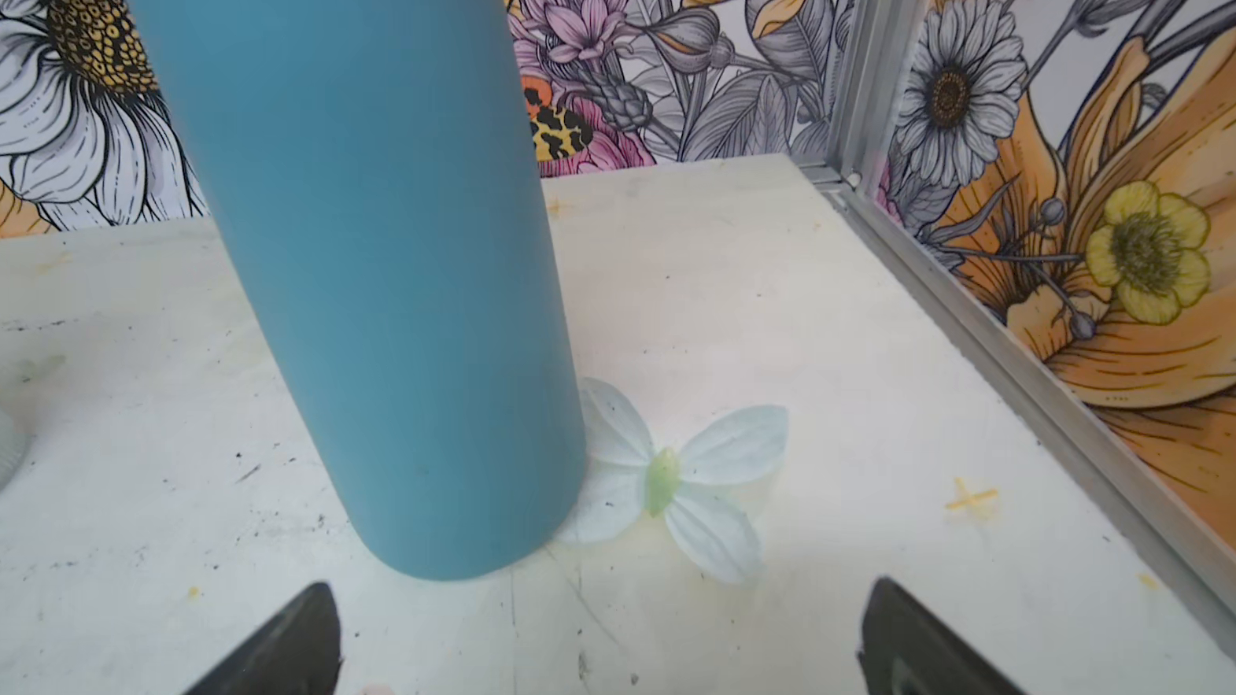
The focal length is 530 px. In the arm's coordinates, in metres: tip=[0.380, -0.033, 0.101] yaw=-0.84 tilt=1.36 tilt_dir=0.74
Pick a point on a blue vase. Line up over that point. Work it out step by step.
Blue vase: pixel (349, 178)
Spot straight below the gripper: below the picture
Offset right in the picture ≈ -0.054 m
Offset up in the picture ≈ 0.074 m
Picture right, in the arm's axes = (cos(yaw), sin(yaw)) = (cos(-0.84), sin(-0.84)) = (0.667, -0.745)
Picture up, in the arm's axes = (-sin(yaw), cos(yaw)) = (0.745, 0.667)
Move = offset right · picture right + offset up · picture up = -0.054 · (0.667, -0.745) + 0.074 · (0.745, 0.667) = (0.019, 0.090) m
Goal = tip + move = (0.380, -0.033) + (0.019, 0.090) = (0.399, 0.057) m
Distance to move = √(0.019² + 0.090²) = 0.092 m
Lined up before the move (within 0.02 m)? 0.092 ≥ 0.02, so no
